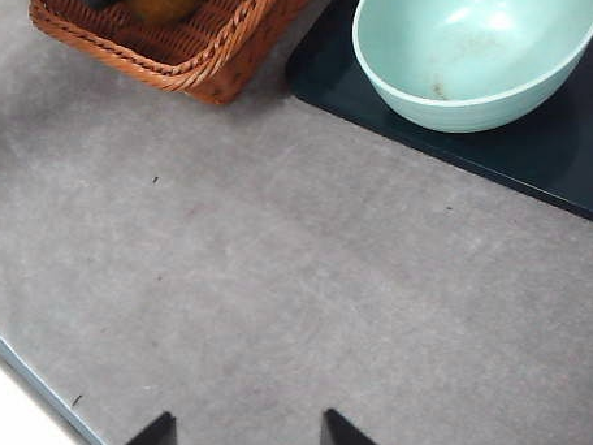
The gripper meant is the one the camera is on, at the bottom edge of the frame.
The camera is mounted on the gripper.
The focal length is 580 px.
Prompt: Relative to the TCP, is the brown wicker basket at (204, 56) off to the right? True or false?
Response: False.

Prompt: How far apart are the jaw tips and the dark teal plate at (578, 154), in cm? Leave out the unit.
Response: 27.2

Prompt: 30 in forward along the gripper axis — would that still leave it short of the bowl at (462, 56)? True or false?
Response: False.

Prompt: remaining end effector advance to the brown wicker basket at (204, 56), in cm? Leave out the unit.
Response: 27.0

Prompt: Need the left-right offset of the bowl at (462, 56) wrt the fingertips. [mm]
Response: right 129

